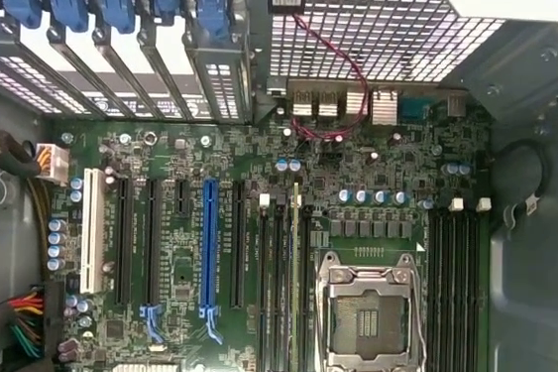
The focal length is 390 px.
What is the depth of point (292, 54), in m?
0.221
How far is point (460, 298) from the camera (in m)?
0.283
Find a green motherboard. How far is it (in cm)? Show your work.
Pixel: (366, 201)
Opposite edges: (68, 287), (488, 275)
Size in pixels = √((488 - 68)² + (287 - 275)²) = 420 px
Physical size ≈ 30.6 cm
Distance = focal length × physical size / size in pixels = 390 × 30.6 / 420 = 28.4 cm
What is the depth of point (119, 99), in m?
0.245
